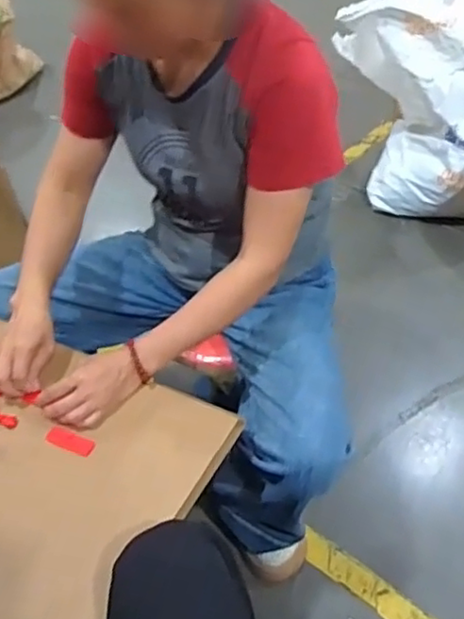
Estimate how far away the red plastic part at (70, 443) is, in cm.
77.2
